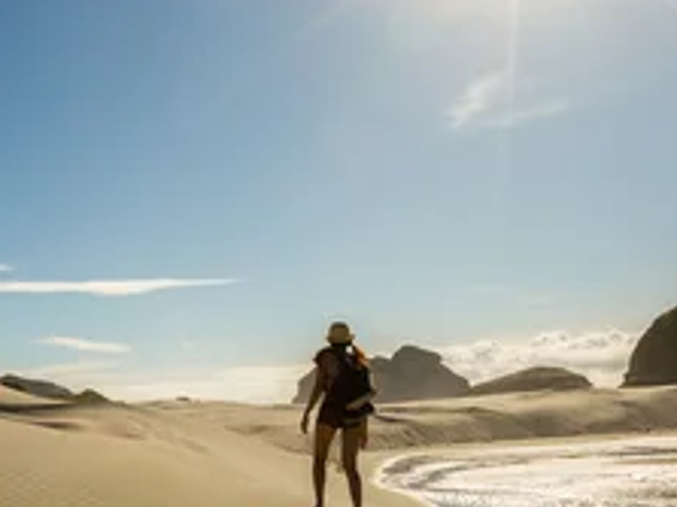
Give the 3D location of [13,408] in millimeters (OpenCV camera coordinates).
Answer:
(-6087, 2906, 14452)

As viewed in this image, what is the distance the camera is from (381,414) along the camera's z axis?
41.5 m

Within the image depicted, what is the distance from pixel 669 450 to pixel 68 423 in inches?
919

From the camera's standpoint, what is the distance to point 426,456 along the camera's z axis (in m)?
30.2

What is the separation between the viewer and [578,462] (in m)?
25.8

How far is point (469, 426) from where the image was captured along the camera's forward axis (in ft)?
130

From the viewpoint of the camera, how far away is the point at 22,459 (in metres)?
6.87

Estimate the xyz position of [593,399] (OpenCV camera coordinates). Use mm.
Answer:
(13674, 8215, 46876)

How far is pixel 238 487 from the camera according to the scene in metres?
9.14

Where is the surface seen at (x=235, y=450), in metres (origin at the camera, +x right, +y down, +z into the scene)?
(-2.13, 3.97, 15.96)

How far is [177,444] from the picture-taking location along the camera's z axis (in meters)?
12.6

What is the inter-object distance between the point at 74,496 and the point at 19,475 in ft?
1.98

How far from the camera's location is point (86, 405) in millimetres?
17102

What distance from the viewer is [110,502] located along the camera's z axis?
20.2ft

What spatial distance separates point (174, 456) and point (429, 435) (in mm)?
29336
